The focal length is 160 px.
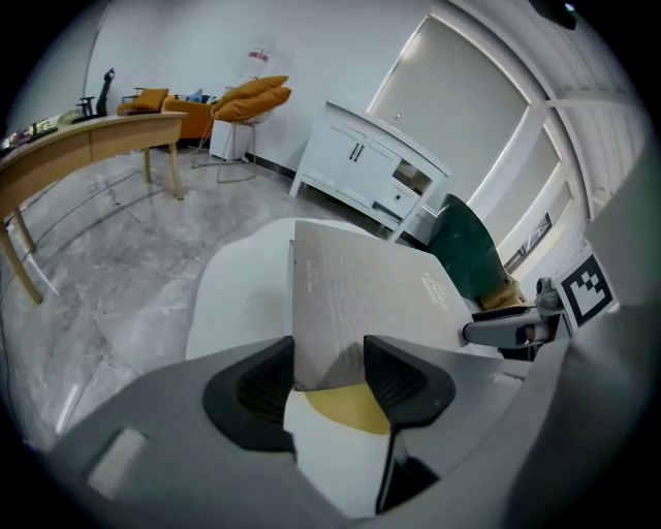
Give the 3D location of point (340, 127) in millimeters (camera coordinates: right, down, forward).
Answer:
(74, -904, 819)

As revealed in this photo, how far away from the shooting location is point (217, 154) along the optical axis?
117.6 cm

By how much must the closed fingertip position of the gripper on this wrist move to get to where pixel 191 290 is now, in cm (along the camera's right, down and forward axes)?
(-45.0, 2.8, 29.1)

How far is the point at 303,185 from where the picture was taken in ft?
4.786

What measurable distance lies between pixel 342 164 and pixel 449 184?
1284mm

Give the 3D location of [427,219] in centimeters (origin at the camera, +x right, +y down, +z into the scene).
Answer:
(106.8, -50.1, 149.4)

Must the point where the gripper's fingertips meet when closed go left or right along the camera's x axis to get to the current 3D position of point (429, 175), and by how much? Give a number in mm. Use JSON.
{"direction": "right", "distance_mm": 695}

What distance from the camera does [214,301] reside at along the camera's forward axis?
238 mm

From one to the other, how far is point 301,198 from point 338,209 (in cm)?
36.7

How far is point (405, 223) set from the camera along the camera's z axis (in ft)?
3.753

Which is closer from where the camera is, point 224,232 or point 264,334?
point 264,334

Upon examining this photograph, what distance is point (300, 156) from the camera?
1363 mm

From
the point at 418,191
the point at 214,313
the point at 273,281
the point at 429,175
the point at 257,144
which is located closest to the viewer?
the point at 214,313

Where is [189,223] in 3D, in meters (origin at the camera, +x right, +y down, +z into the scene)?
(-0.637, -0.192, 0.557)

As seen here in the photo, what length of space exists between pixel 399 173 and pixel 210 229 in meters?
1.240

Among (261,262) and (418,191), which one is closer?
(261,262)

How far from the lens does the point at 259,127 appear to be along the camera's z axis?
3.941 ft

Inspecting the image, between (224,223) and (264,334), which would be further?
(224,223)

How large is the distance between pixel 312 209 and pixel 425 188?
2.869ft

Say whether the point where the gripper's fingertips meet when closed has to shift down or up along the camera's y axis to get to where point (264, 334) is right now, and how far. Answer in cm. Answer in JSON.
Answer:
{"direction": "down", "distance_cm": 6.3}

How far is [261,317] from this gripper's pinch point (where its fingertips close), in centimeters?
19.8

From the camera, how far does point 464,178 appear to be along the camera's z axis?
1239mm

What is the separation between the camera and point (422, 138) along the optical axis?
113.0cm

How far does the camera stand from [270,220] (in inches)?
32.76

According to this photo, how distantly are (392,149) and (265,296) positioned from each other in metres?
1.142

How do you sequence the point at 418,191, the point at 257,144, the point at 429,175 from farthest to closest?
the point at 257,144
the point at 418,191
the point at 429,175

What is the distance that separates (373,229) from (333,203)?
0.472 meters
